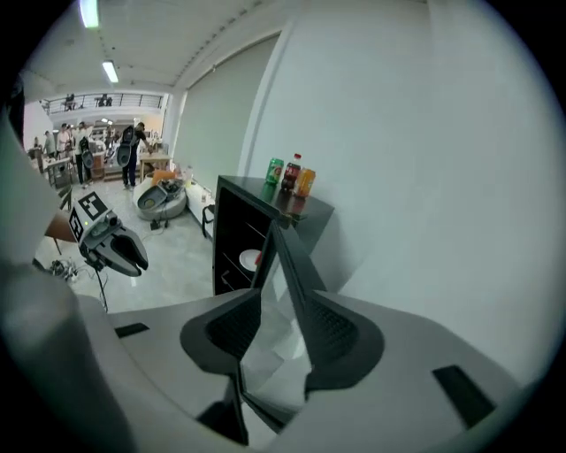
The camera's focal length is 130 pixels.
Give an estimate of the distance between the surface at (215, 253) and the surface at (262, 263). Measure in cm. 41.5 centimeters
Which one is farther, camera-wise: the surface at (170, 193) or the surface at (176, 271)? the surface at (170, 193)
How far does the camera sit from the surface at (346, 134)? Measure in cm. 49.1 centimeters
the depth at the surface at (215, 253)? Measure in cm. 63.6 centimeters
